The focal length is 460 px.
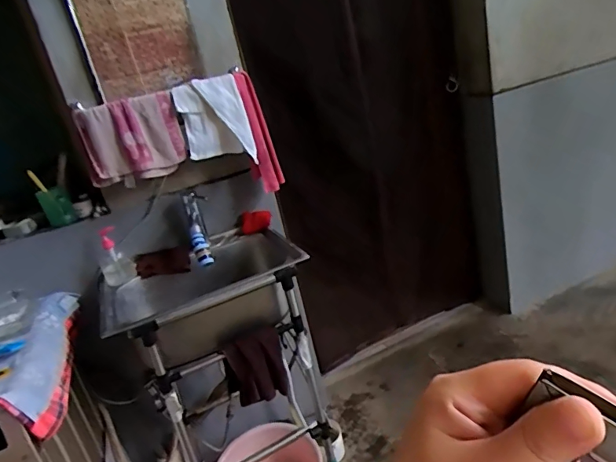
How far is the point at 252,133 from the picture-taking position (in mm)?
1449

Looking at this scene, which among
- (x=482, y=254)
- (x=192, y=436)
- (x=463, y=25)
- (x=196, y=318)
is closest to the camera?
(x=196, y=318)

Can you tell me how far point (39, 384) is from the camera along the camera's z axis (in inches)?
39.22

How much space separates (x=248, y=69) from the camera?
1765mm

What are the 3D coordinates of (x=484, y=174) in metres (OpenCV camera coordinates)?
(0.832, -0.269, 2.189)

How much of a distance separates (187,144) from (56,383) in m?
0.72

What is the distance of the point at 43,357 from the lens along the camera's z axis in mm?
1077

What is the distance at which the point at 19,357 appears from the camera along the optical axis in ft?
3.48

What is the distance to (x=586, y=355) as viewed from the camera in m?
2.02

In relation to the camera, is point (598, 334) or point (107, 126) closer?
point (107, 126)

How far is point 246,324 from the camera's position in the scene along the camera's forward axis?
4.280 ft

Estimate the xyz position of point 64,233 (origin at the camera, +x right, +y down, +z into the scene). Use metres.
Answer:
(-0.772, 0.009, 1.468)

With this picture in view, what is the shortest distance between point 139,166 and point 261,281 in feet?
1.59

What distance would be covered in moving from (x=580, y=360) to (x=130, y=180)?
1932 millimetres

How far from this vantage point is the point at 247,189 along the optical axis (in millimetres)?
1647

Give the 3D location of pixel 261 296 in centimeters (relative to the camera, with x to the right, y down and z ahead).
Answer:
(-12.5, 17.5, 124.1)

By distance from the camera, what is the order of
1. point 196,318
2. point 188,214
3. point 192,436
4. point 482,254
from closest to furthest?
point 196,318 < point 188,214 < point 192,436 < point 482,254

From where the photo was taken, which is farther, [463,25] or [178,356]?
[463,25]

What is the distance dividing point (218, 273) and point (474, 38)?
147.2 centimetres

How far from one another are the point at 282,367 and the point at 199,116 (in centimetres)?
76.5

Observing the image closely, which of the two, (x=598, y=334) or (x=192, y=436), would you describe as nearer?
(x=192, y=436)

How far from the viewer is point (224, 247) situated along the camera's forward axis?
154.9cm

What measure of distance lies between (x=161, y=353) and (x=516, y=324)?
1.80m
